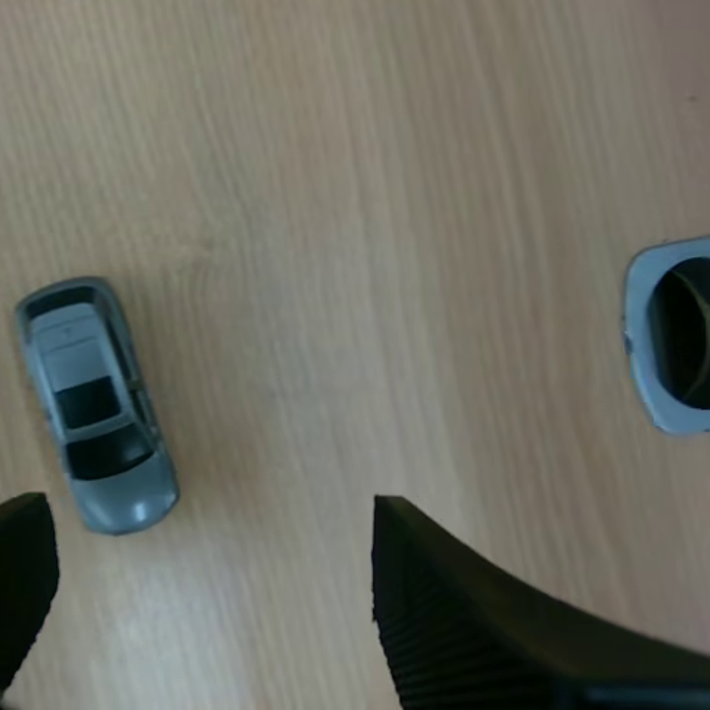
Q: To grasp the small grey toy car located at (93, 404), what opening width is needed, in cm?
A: Probably around 2.4 cm.
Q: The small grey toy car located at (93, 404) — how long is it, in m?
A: Approximately 0.067 m.
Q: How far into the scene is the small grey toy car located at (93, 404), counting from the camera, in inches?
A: 5.5 in or so.
